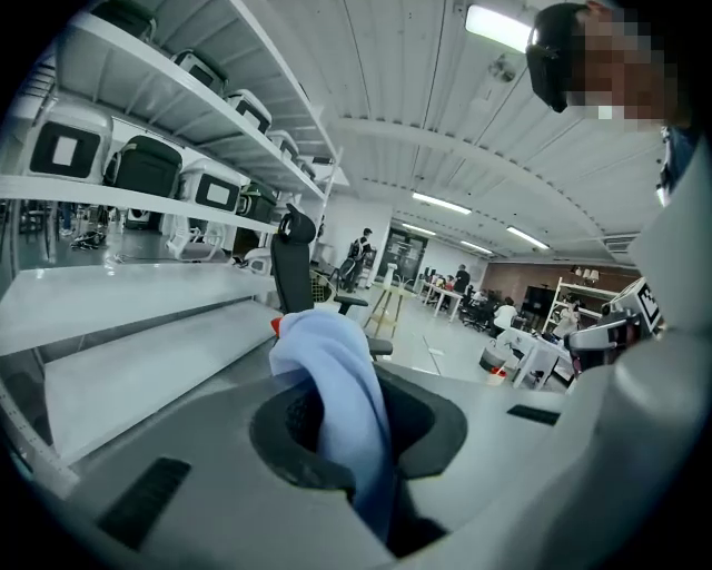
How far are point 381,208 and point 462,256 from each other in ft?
10.619

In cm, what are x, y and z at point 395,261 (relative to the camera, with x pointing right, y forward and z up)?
(131.6, 547.4, 68.0)

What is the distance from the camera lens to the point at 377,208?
4.917m

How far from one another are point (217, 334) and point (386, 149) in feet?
11.317

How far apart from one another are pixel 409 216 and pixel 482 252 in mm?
2889

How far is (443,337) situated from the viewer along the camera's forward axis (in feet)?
9.825

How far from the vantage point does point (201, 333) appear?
979 millimetres

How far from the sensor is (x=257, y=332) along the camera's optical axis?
1.295m

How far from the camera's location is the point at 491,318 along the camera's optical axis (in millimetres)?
4110

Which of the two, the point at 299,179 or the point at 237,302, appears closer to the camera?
the point at 299,179

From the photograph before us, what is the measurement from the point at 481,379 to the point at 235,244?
5.264 metres

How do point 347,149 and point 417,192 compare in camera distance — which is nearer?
point 347,149

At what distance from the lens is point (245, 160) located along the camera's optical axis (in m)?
0.871

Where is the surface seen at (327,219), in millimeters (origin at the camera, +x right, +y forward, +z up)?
(-901, 5175, 1978)

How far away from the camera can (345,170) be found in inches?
127.49

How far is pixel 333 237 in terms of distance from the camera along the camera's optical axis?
5228mm

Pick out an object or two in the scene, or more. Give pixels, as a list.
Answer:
- pale cloth (334,373)
